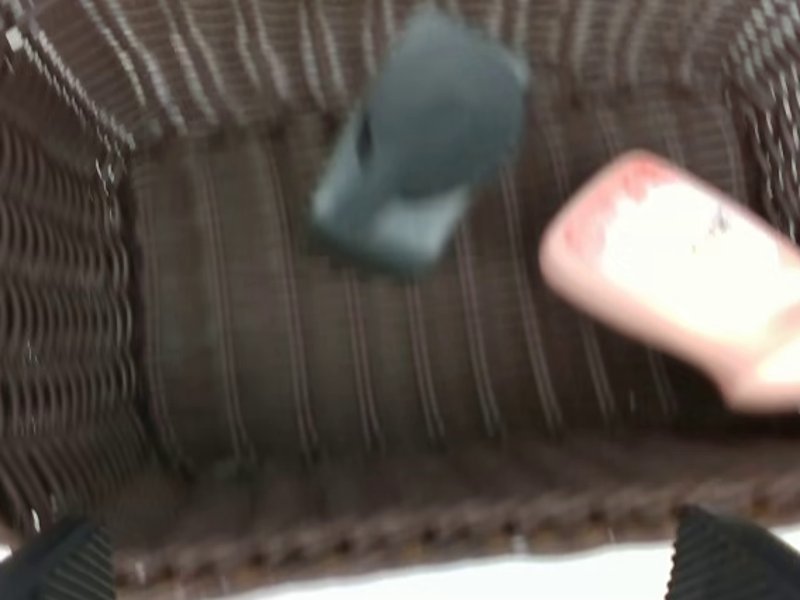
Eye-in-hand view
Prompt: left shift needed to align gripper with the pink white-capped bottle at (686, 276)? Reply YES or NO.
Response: NO

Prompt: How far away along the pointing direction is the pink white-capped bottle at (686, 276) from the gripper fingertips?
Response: 5.5 inches or so.

